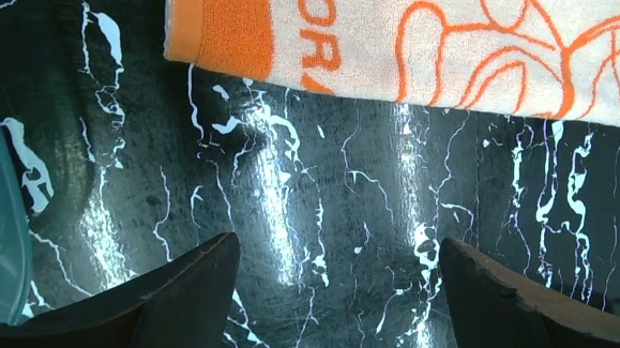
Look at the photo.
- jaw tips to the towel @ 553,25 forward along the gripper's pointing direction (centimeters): 23
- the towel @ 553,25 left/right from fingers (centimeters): 16 right
